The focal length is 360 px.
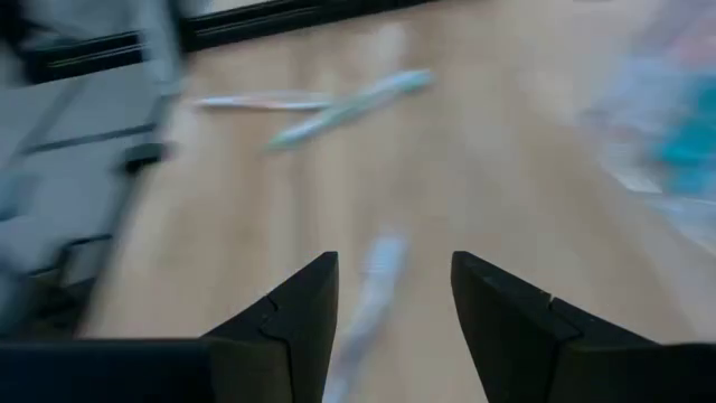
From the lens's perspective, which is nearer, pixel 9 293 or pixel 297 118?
pixel 9 293

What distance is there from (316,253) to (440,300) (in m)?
0.101

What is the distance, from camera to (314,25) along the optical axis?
0.519m

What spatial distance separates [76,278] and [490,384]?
34.5 cm

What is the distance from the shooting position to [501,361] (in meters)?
0.076

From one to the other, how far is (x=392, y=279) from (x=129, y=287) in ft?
0.705

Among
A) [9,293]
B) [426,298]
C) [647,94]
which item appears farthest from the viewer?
[647,94]

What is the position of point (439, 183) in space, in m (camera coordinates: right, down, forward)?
(0.068, -0.018, 0.310)

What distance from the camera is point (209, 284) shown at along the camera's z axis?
11.14 inches

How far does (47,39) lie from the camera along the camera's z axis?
542mm

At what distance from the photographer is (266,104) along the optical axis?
0.418 m

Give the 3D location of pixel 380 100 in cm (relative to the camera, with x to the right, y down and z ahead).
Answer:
(2.3, -11.2, 39.1)

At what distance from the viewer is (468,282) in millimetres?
92

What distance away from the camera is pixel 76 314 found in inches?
10.95

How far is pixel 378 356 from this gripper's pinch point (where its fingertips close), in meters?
0.146

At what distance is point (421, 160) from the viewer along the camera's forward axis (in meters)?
0.328

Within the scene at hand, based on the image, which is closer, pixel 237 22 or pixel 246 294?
pixel 246 294

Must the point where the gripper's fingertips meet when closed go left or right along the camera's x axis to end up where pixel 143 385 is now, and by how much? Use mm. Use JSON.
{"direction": "left", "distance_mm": 32}

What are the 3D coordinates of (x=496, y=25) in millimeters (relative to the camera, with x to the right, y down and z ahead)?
(169, -221, 444)

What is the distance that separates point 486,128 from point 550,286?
161 mm

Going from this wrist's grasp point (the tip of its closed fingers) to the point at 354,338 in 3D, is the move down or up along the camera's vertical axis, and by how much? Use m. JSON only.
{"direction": "down", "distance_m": 0.070}

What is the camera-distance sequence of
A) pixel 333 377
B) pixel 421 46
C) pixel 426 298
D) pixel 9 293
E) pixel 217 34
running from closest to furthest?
1. pixel 333 377
2. pixel 426 298
3. pixel 9 293
4. pixel 421 46
5. pixel 217 34

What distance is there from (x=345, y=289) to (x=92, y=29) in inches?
23.84

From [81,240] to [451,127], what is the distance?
36.1 centimetres

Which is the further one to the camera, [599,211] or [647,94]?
[647,94]

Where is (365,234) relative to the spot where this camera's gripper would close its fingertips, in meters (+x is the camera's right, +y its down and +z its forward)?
(-0.006, 0.006, 0.180)

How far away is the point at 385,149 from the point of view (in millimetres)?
344
